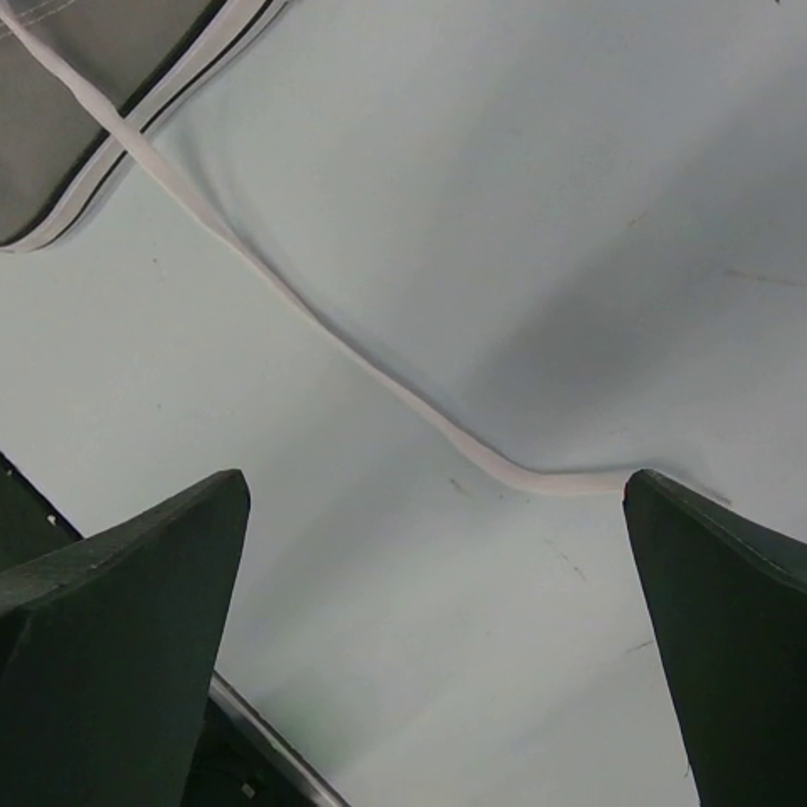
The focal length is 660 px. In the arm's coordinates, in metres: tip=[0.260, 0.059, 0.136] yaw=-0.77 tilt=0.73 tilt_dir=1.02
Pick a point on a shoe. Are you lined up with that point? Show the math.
Shoe: pixel (4, 160)
Spot straight below the gripper: (497, 395)
Gap right in the image ≈ -0.180 m
Gap up in the image ≈ 0.093 m
Image right, in the arm's axes = (cos(yaw), sin(yaw)) = (cos(-0.77), sin(-0.77)) = (0.718, -0.696)
Image up, in the arm's axes = (-sin(yaw), cos(yaw)) = (0.696, 0.718)
Move = gap right * image right + gap up * image up = -0.180 * (0.718, -0.696) + 0.093 * (0.696, 0.718) = (-0.065, 0.192) m
Target = tip + move = (0.260, 0.059) + (-0.065, 0.192) = (0.195, 0.251) m
Distance to move = sqrt((-0.065)^2 + 0.192^2) = 0.203 m
Lined up (within 0.02 m)? 0.203 >= 0.02, so no
